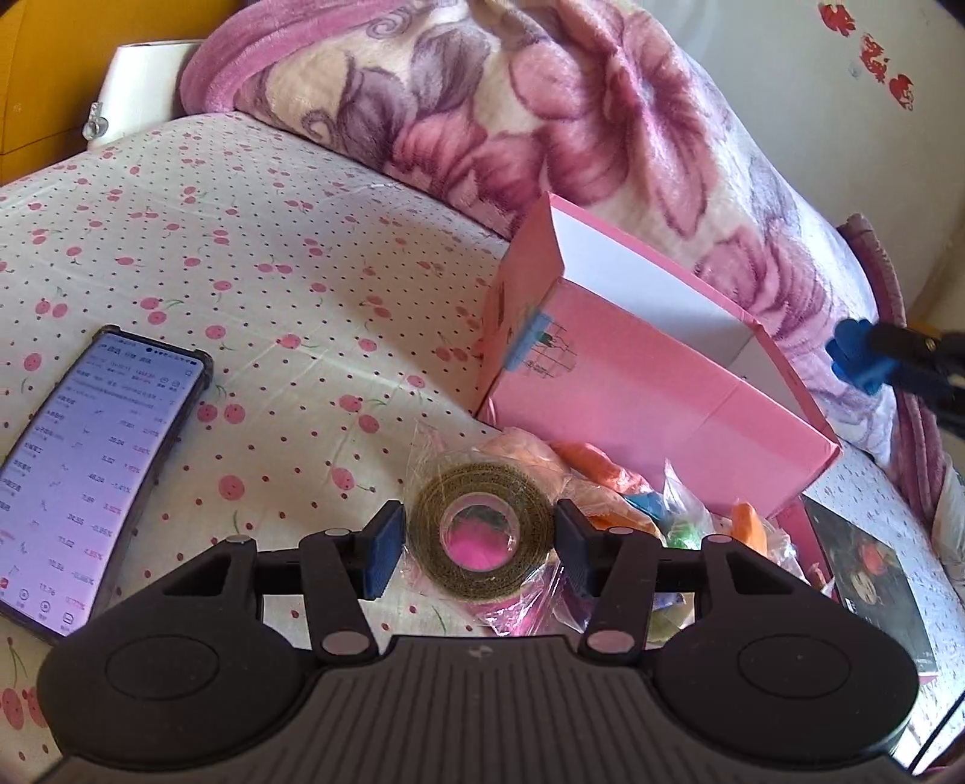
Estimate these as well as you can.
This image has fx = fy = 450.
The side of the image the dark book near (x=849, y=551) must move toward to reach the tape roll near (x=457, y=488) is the left.
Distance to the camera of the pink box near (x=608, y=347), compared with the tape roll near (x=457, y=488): farther.
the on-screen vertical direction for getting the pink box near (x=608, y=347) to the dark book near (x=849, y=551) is down
